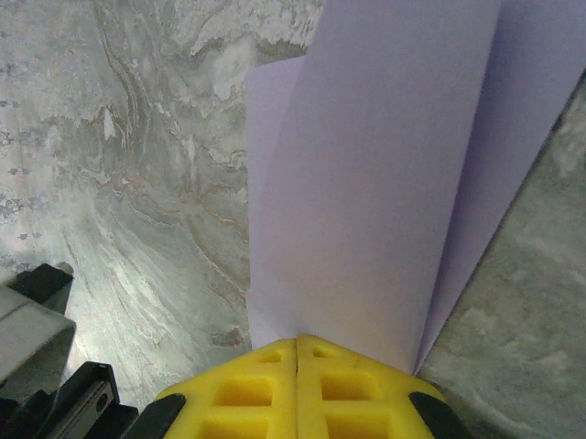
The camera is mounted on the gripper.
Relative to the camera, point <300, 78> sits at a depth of 85 millimetres.
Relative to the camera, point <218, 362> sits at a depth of 140 millimetres.
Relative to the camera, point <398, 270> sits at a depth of 72 millimetres.
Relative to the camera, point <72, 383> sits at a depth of 127 millimetres.
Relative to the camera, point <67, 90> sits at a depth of 276 millimetres.
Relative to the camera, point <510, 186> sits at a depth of 55 millimetres.
